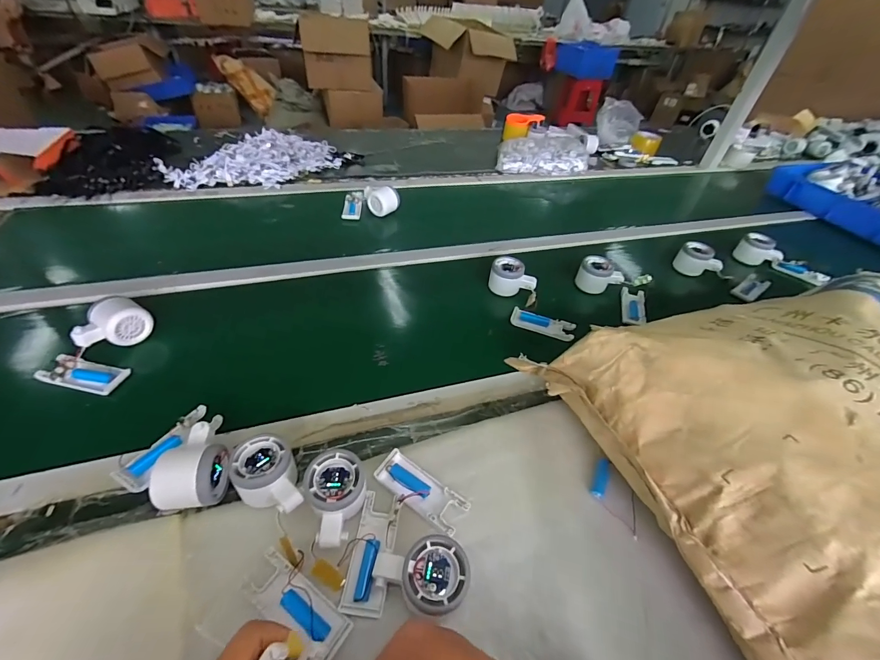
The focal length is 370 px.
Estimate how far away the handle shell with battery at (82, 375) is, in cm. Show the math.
Endpoints: (33, 377), (131, 370)
True span ≈ 12.7 cm
Span in pixels = √((131 - 33)² + (377 - 370)²) = 98 px
Depth = focal length × true span / span in pixels = 370 × 12.7 / 98 = 47.9 cm
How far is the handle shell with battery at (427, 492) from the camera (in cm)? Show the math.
Endpoints: (373, 472), (455, 533)
True span ≈ 11.0 cm
Span in pixels = √((455 - 373)² + (533 - 472)²) = 102 px
Depth = focal length × true span / span in pixels = 370 × 11.0 / 102 = 39.9 cm
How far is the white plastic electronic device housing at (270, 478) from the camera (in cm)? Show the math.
Endpoints: (266, 435), (266, 507)
True span ≈ 7.6 cm
Span in pixels = 507 - 435 = 72 px
Depth = focal length × true span / span in pixels = 370 × 7.6 / 72 = 39.1 cm
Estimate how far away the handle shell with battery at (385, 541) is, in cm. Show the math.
Endpoints: (375, 492), (348, 616)
True span ≈ 12.3 cm
Span in pixels = √((375 - 348)² + (616 - 492)²) = 127 px
Depth = focal length × true span / span in pixels = 370 × 12.3 / 127 = 35.8 cm
